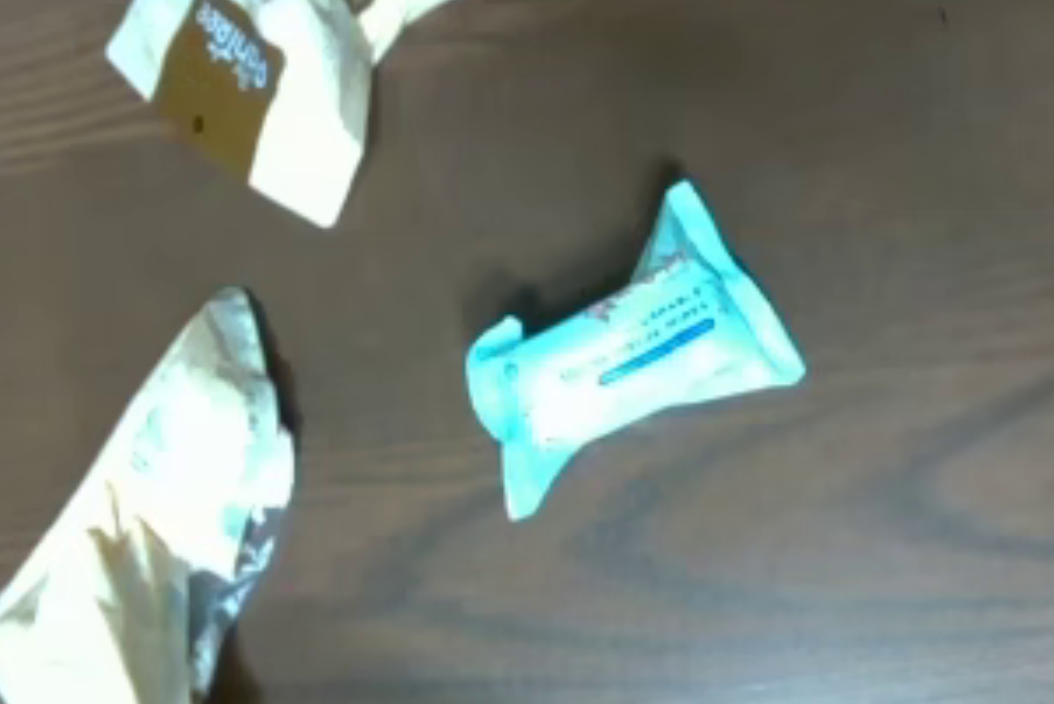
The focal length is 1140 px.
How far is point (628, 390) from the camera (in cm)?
41.6
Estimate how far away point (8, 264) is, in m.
0.531
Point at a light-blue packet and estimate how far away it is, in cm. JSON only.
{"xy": [684, 341], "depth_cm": 41.5}
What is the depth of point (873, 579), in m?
0.423
